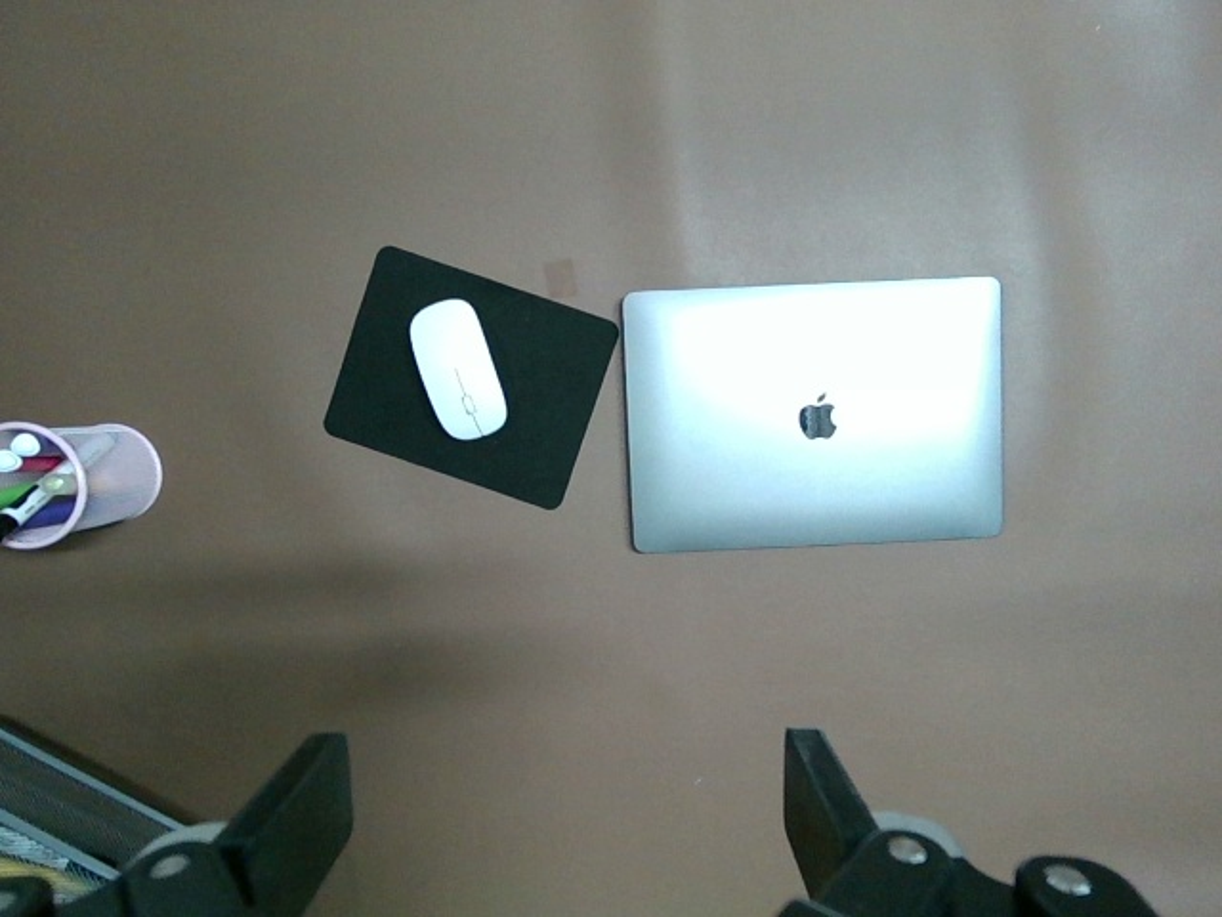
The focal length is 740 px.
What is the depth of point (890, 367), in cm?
59.3
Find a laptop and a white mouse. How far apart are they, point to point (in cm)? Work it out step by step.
Laptop: pixel (816, 411), depth ≈ 59.7 cm
White mouse: pixel (451, 354), depth ≈ 58.5 cm
Offset across the image ≈ 29.5 cm
Depth offset = 59.7 − 58.5 = 1.2 cm
Straight-line distance = √(offset across the image² + depth offset²) = √(29.5² + 1.2²) = 29.5 cm
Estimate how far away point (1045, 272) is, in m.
0.59
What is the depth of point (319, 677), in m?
0.63
